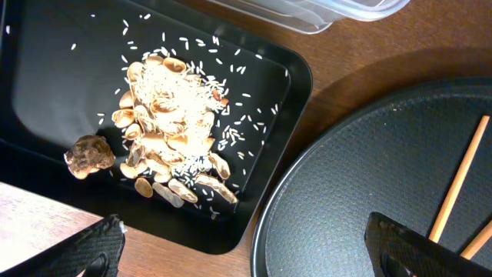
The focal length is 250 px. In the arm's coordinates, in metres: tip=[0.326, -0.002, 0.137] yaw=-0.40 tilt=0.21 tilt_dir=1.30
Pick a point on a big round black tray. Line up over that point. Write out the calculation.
Big round black tray: pixel (361, 177)
Where the gripper would land: (249, 136)
Offset right in the picture ≈ 0.111 m
Offset up in the picture ≈ -0.040 m
Picture right, in the arm's axes = (cos(yaw), sin(yaw)) = (cos(-0.40), sin(-0.40)) = (0.921, -0.389)
Picture up, in the arm's axes = (-sin(yaw), cos(yaw)) = (0.389, 0.921)
Move = offset right * picture right + offset up * picture up = 0.111 * (0.921, -0.389) + (-0.040) * (0.389, 0.921) = (0.087, -0.080) m
New position = tip + move = (0.326, -0.002) + (0.087, -0.080) = (0.413, -0.082) m
Distance to move = sqrt(0.087^2 + (-0.080)^2) = 0.118 m
Lined up before moving (within 0.02 m)? 0.118 >= 0.02, so no
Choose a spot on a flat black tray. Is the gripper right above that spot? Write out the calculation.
Flat black tray: pixel (46, 91)
Where the gripper would land: (249, 136)
Offset right in the picture ≈ -0.190 m
Offset up in the picture ≈ 0.039 m
Picture right, in the arm's axes = (cos(yaw), sin(yaw)) = (cos(-0.40), sin(-0.40)) = (0.921, -0.389)
Picture up, in the arm's axes = (-sin(yaw), cos(yaw)) = (0.389, 0.921)
Move = offset right * picture right + offset up * picture up = -0.190 * (0.921, -0.389) + 0.039 * (0.389, 0.921) = (-0.160, 0.110) m
New position = tip + move = (0.326, -0.002) + (-0.160, 0.110) = (0.166, 0.108) m
Distance to move = sqrt((-0.160)^2 + 0.110^2) = 0.194 m
Lined up (within 0.02 m)? 0.194 >= 0.02, so no
